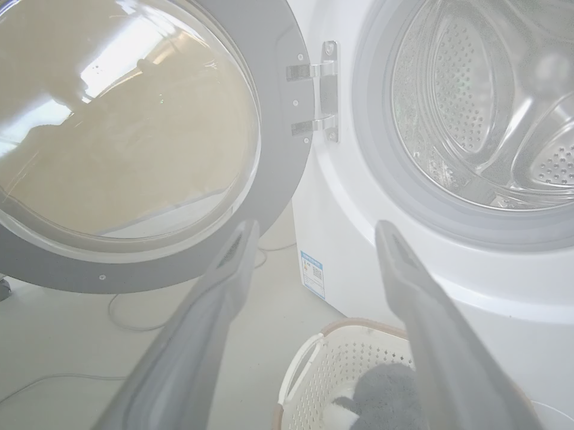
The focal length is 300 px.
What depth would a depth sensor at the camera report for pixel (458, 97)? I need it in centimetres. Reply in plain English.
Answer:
Pixel (458, 97) sits about 63 cm away.
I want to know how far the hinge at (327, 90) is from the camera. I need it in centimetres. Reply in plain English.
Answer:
The hinge at (327, 90) sits about 42 cm away.
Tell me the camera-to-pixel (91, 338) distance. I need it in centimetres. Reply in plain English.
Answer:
69 cm, roughly.
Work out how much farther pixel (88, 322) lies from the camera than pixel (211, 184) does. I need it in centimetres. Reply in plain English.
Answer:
37 cm, approximately.
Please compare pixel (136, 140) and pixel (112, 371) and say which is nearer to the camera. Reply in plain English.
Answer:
The nearer one is pixel (136, 140).
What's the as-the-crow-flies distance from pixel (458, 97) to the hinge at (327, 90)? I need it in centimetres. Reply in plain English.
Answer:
Straight line: 40 cm.
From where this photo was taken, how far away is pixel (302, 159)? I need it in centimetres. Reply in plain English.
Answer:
Roughly 44 cm.
